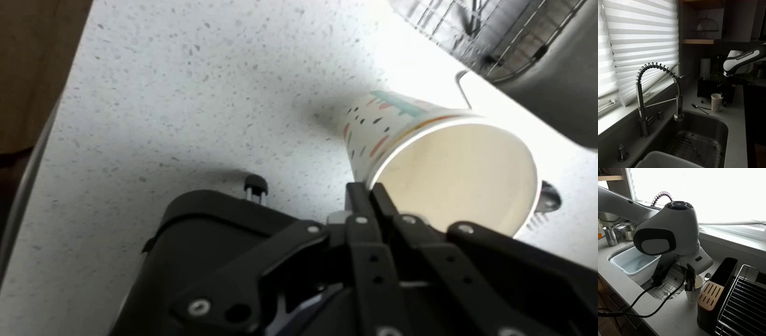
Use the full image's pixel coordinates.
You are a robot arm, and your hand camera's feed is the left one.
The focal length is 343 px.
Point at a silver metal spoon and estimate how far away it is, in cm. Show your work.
Pixel: (548, 198)
Endpoints: (546, 213), (553, 186)
Size in the image = √((553 - 546)² + (213 - 186)²) = 28 px
True size ≈ 2.5 cm
Distance = focal length · true size / size in the image = 343 · 2.5 / 28 = 30.6 cm
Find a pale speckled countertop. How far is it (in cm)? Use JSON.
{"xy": [210, 94], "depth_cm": 25.9}
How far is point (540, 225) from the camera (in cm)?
35.2
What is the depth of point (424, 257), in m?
0.099
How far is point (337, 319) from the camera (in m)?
0.083
